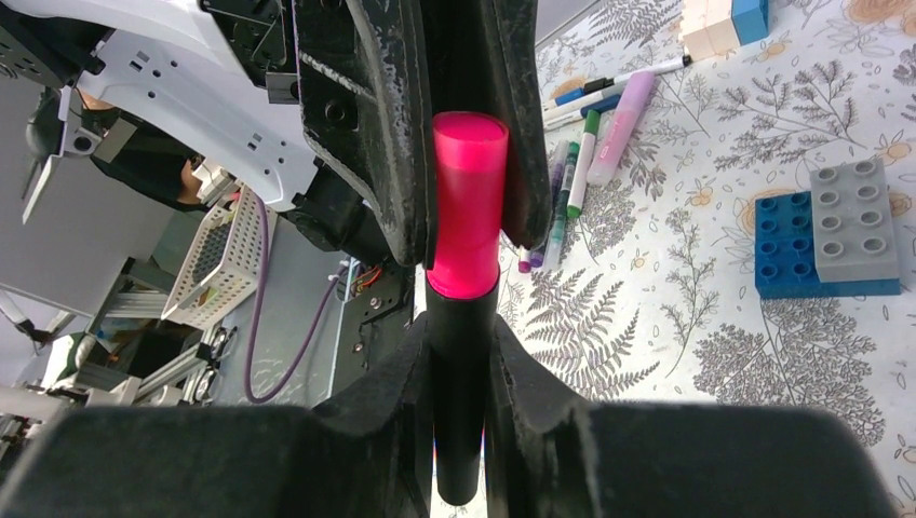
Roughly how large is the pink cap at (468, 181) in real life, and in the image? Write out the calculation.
Physical size ≈ 3.9 cm
Endpoints: (463, 298), (471, 112)
Apparent size = √((471 - 463)² + (298 - 112)²) = 186 px
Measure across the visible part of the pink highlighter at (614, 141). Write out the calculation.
Physical size ≈ 11.7 cm
Endpoints: (596, 184), (646, 71)
Apparent size = √((646 - 596)² + (184 - 71)²) = 124 px
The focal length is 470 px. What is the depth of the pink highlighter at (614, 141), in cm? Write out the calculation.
Depth = focal length × physical size / apparent size = 470 × 11.7 / 124 = 44.3 cm
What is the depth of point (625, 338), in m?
0.34
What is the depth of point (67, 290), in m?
1.93
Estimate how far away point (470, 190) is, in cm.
8.8
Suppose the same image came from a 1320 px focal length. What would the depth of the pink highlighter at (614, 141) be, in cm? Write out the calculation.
Depth = focal length × physical size / apparent size = 1320 × 11.7 / 124 = 124.5 cm
